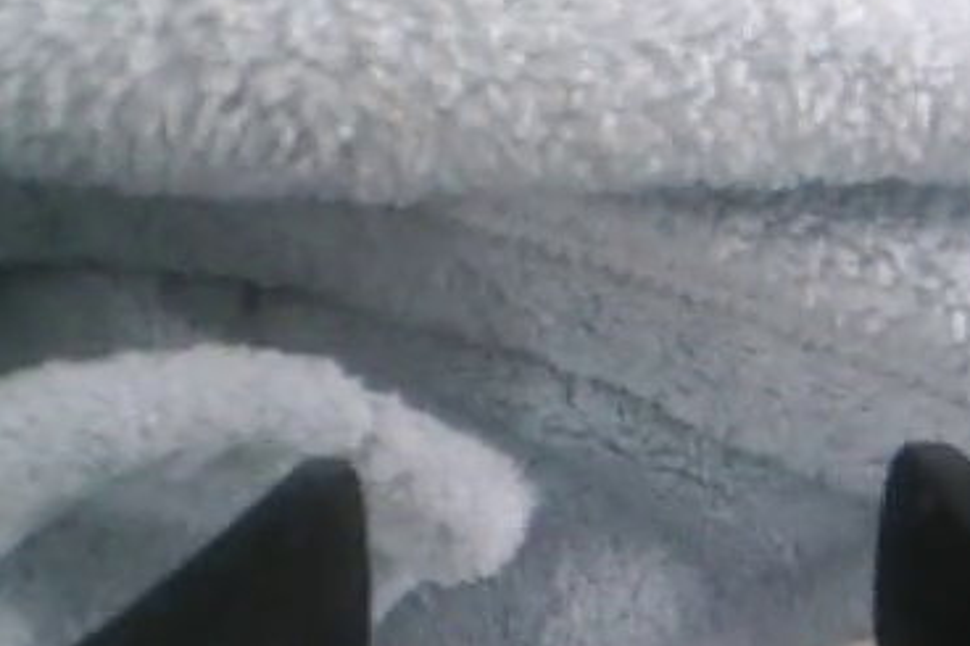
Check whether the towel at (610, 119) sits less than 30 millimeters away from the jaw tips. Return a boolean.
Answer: false
